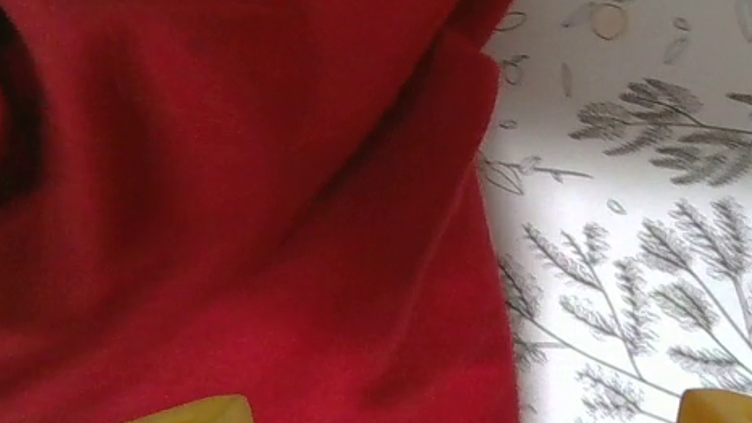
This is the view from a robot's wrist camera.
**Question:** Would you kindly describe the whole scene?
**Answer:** A rumpled red fabric item covers the left and middle of the view, with soft folds running across it. To the right is a white surface decorated with grey sketched leaves and branches. Two yellow gripper tips peek in along the bottom edge.

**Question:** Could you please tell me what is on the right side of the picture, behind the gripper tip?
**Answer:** It is a white surface printed with grey leaf and branch drawings.

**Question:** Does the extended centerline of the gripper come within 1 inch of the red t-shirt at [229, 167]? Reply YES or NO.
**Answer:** NO

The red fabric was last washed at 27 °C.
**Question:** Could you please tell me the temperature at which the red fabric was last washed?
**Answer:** The red fabric was last washed at 27 °C.

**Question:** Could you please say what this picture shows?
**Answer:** The picture shows a piece of red fabric, possibly a garment, lying on a white surface with a grey botanical pattern, with yellow gripper tips at the bottom edge.

